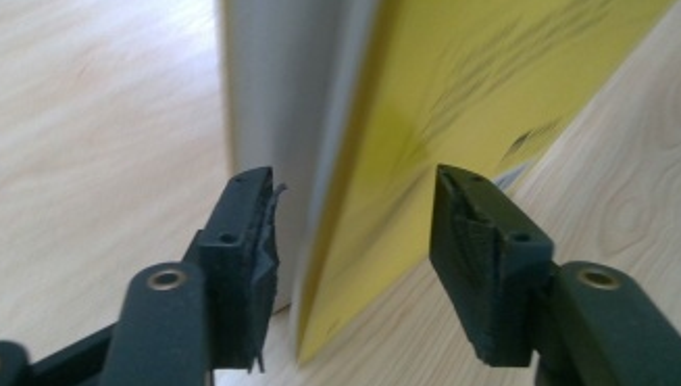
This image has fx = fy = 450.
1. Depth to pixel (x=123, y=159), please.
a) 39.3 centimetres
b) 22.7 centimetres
b
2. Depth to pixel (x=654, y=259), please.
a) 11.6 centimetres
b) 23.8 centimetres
b
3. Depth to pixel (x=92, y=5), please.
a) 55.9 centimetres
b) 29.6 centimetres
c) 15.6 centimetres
b
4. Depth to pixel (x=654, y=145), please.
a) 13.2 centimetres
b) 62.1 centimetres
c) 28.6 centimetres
c
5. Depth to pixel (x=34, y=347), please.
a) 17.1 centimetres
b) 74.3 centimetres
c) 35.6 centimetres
a
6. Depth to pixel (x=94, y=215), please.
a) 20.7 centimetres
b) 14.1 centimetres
a
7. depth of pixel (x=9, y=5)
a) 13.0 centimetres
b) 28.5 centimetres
b
